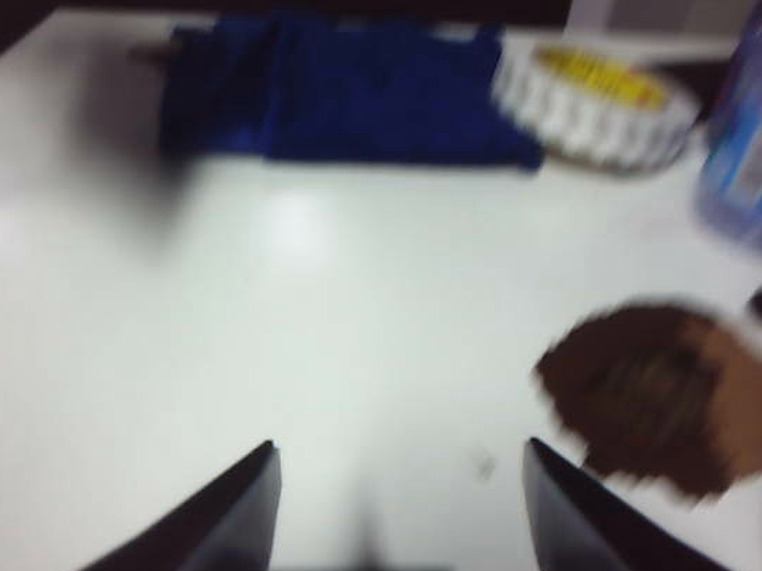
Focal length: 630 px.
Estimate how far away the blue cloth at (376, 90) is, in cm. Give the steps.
Physical span: about 19.4 cm
Edge pixels: (167, 80), (490, 96)
Span in the image = sqrt((490 - 167)^2 + (96 - 80)^2) = 323 px
Depth = focal length * physical span / span in the image = 630 * 19.4 / 323 = 37.8 cm
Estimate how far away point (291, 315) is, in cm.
24.6
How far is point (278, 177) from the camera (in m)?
0.32
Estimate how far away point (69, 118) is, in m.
0.36
